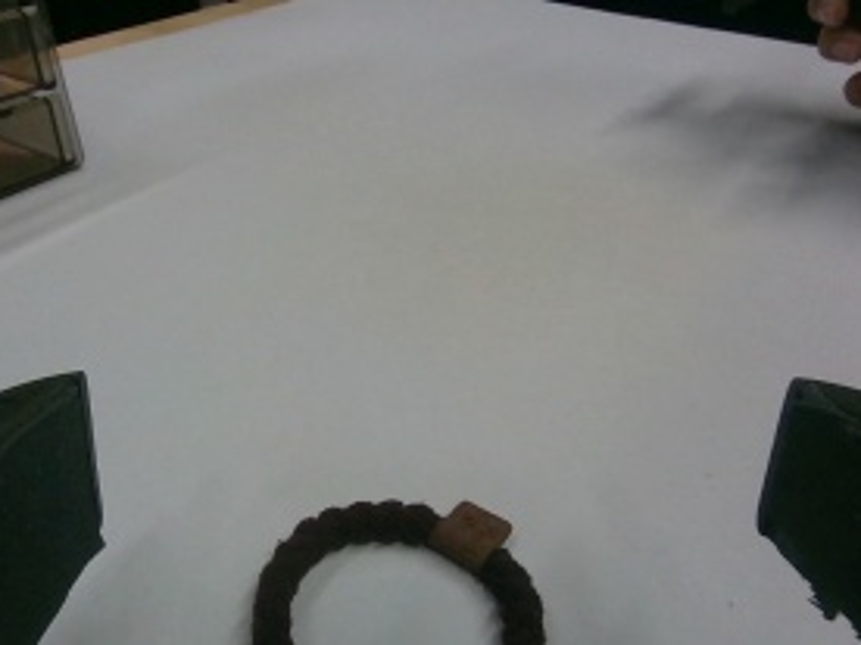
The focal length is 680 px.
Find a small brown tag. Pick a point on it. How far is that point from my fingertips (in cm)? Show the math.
Where the fingertips would meet: pixel (422, 419), depth ≈ 11.4 cm
Small brown tag: pixel (472, 531), depth ≈ 15.9 cm
Forward = object depth − fingertip depth = 15.9 − 11.4 = 4.5 cm
Right of the fingertips ≈ 1.6 cm
Down from the fingertips ≈ 2.9 cm
Straight-line distance = √(forward² + right² + down²) = √(4.5² + 1.6² + 2.9²) = 5.6 cm
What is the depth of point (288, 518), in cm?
16.7
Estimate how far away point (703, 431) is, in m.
0.196
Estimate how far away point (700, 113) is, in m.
0.391
